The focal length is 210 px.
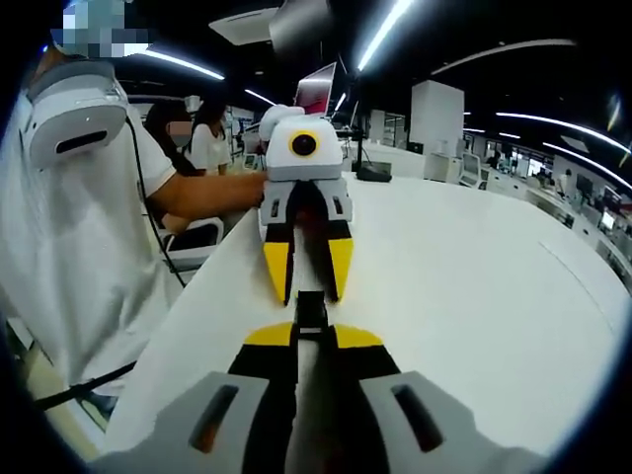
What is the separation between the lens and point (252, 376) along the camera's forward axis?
6.1cm

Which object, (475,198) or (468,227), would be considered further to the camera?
(475,198)

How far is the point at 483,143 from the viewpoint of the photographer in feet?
12.109

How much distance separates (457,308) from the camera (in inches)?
5.56

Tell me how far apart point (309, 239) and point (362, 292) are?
3.86 inches

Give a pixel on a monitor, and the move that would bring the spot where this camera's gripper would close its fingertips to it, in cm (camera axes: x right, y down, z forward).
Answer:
[314,89], offset (-1.3, -68.4, 60.7)

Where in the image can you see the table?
[474, 286]

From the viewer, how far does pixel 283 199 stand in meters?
0.202

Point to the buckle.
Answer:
[312, 311]

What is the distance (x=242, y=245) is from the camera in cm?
22.6

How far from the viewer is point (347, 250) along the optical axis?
16.6cm

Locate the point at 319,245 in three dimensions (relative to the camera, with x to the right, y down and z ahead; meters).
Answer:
(0.005, 0.010, 0.229)

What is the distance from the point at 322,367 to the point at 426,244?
0.664ft

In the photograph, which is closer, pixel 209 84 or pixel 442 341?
pixel 442 341

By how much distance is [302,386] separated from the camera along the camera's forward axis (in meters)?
0.094

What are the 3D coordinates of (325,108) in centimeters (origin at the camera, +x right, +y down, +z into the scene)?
(3.9, -47.5, 67.1)

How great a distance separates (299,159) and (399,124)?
6058 millimetres

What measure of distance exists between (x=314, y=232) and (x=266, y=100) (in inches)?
258.07

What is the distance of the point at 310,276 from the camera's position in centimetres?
18.4

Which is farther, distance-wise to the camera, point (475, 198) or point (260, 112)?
point (260, 112)
